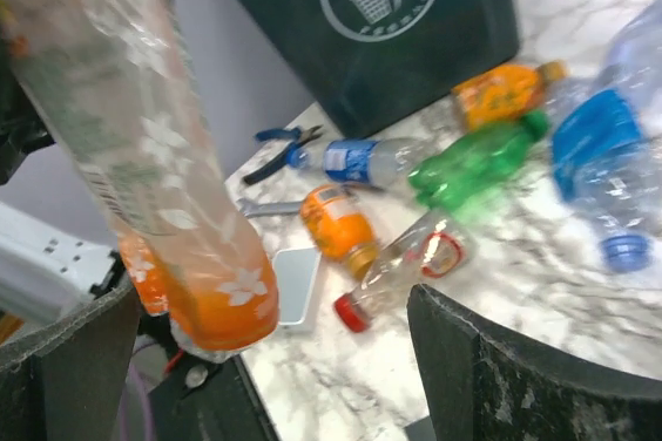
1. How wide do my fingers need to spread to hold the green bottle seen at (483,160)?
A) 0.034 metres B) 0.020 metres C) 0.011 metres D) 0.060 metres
D
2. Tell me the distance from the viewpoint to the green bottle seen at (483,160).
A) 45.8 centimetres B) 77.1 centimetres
A
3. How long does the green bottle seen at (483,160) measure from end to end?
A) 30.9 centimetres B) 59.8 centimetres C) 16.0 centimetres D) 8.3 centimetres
C
